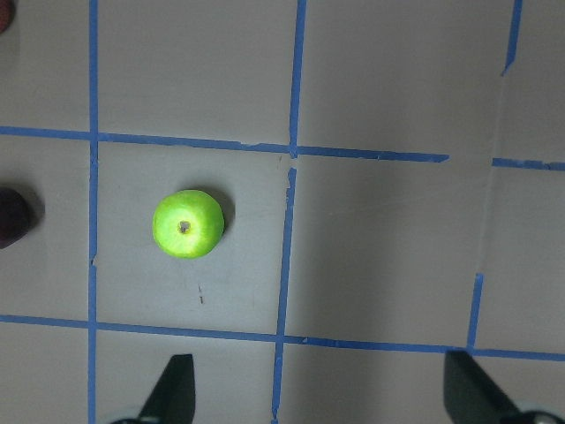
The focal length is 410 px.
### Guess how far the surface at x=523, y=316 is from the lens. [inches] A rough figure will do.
Approximately 20 inches

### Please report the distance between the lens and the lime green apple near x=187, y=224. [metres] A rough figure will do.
Approximately 0.43 metres

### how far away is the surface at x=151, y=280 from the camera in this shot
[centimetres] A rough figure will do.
Approximately 51 centimetres

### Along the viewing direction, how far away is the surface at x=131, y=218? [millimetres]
Approximately 502 millimetres

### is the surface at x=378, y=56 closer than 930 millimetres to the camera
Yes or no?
Yes

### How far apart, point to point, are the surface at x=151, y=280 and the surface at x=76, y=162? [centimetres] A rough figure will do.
Approximately 17 centimetres

